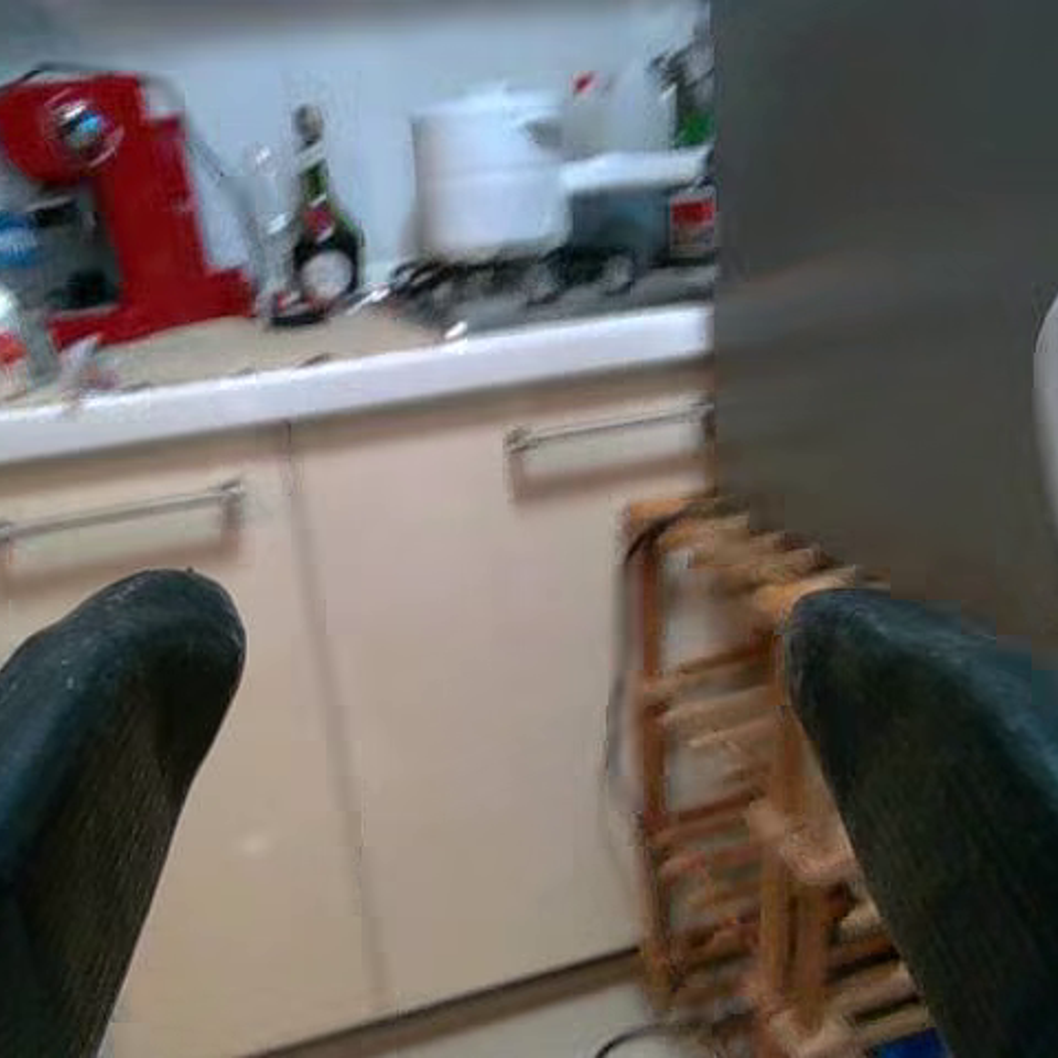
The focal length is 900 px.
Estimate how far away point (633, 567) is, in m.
0.809
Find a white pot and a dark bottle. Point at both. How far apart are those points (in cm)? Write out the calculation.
White pot: pixel (486, 164), depth ~ 94.6 cm
Dark bottle: pixel (309, 223), depth ~ 103.0 cm
Gap in the image plane ~ 20.1 cm
Depth gap = 103.0 - 94.6 = 8.4 cm
Distance = sqrt(gap in the image plane**2 + depth gap**2) = sqrt(20.1**2 + 8.4**2) = 21.8 cm
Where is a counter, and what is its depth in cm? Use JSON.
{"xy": [278, 384], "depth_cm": 69.1}
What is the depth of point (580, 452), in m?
0.772
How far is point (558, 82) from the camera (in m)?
1.128
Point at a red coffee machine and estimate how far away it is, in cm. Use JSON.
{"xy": [89, 186], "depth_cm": 89.0}
